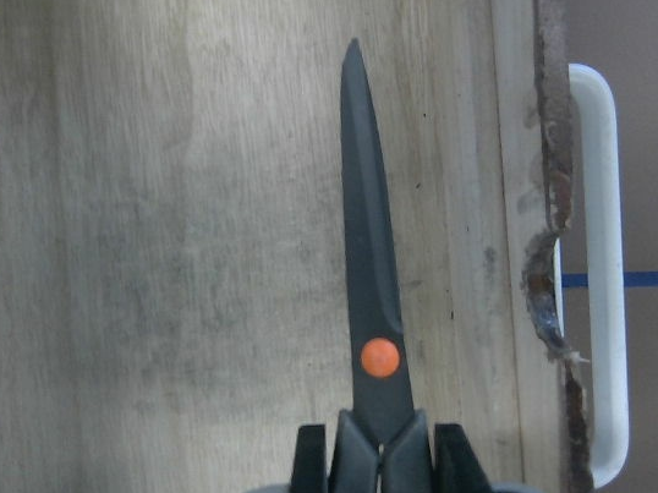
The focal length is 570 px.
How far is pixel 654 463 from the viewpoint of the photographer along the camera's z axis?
1.203 ft

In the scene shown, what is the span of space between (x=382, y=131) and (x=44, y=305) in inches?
6.01

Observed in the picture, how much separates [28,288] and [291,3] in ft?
0.506

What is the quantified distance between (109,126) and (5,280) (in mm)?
72

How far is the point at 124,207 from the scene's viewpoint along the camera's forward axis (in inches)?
8.90

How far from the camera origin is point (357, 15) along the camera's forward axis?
0.778ft

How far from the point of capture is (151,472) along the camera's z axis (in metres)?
0.231

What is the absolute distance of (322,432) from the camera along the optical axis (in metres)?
0.153

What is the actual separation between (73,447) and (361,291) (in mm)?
152

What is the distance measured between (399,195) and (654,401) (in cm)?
25.2

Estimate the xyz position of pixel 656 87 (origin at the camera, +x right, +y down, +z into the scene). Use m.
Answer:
(0.207, -0.100, 0.356)

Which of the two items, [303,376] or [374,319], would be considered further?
[303,376]

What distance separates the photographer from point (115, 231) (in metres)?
0.226

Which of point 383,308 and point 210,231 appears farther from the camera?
point 210,231

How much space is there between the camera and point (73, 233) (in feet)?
0.734

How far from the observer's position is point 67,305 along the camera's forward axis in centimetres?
22.4

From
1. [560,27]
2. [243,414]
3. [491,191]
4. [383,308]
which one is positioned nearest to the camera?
[383,308]

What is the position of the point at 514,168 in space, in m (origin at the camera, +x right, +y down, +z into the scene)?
(0.065, -0.027, 0.198)

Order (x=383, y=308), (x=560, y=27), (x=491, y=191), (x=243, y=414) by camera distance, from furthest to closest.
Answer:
(x=243, y=414)
(x=491, y=191)
(x=560, y=27)
(x=383, y=308)

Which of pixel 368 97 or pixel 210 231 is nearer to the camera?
pixel 368 97

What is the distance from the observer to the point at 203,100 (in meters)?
0.229

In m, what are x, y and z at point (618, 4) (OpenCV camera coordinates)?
(0.181, -0.151, 0.353)
